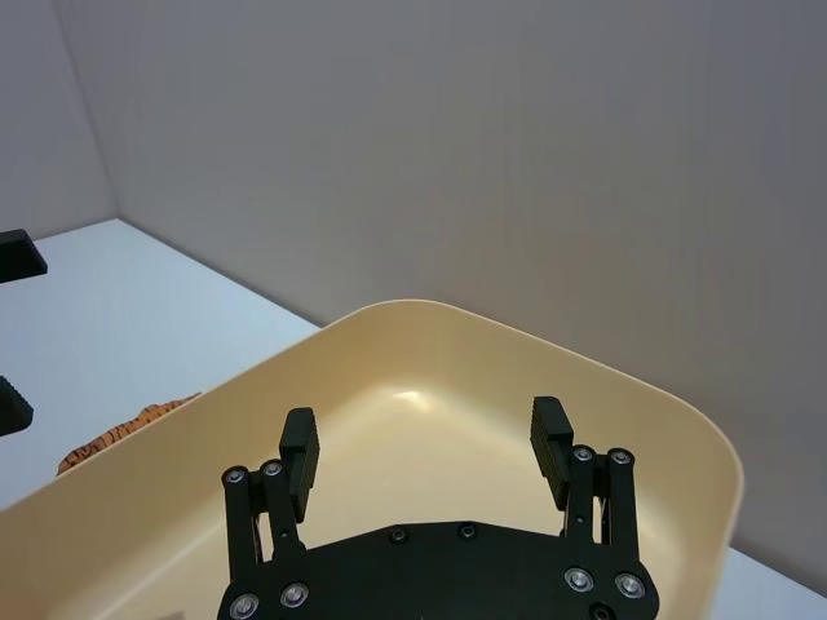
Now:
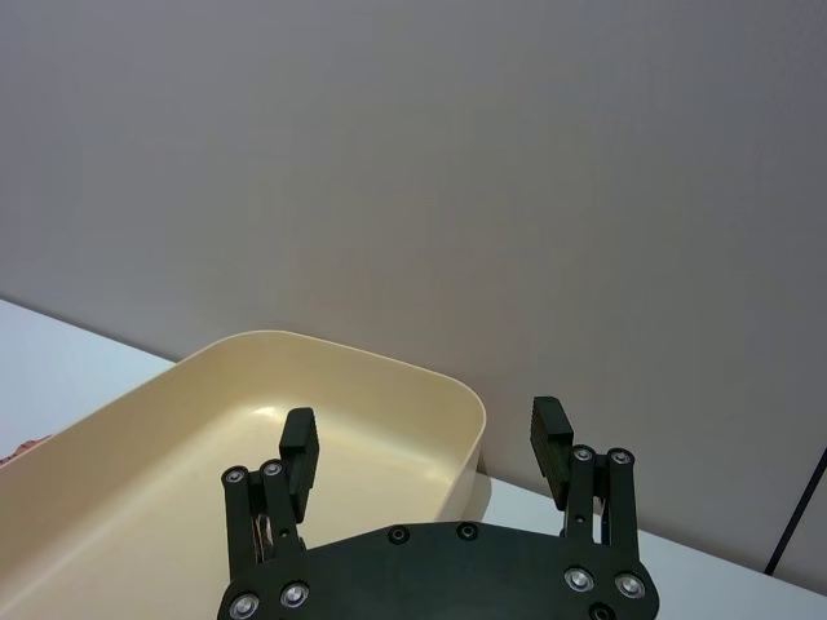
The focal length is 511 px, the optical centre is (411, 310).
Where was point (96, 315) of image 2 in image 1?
[229, 262]
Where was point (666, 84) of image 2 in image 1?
out of view
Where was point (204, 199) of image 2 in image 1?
[356, 131]
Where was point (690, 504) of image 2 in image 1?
out of view
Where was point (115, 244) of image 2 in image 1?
[252, 184]
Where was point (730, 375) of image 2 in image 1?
out of view
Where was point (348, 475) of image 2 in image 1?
[510, 498]
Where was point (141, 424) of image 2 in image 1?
[269, 401]
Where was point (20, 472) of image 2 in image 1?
[136, 450]
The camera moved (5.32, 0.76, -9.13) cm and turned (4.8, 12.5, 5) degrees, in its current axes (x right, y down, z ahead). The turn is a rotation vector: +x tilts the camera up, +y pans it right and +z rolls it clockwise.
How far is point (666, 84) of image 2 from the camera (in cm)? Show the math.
Same point in image 1: out of view, so can't triangulate
Estimated depth ~ 24.3 cm
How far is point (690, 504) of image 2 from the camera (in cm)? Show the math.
Same point in image 1: out of view, so can't triangulate
Estimated depth ~ 34.1 cm
